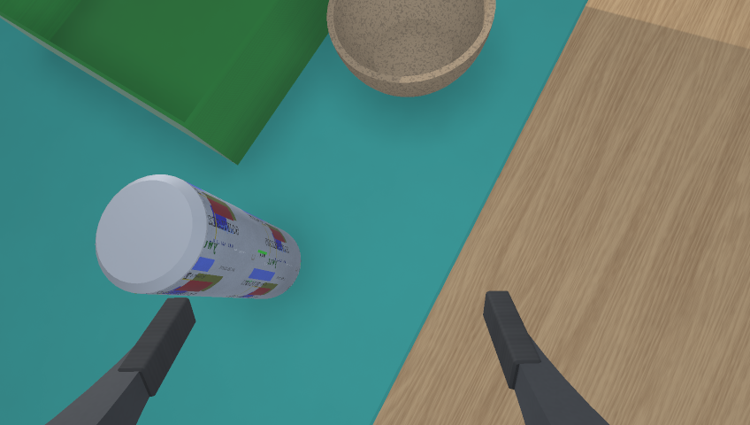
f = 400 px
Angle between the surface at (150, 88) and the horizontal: 0°
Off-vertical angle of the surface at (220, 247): 0°
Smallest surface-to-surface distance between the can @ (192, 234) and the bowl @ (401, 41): 116 mm
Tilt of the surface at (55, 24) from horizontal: 89°
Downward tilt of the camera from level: 74°
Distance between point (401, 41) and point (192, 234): 234 mm
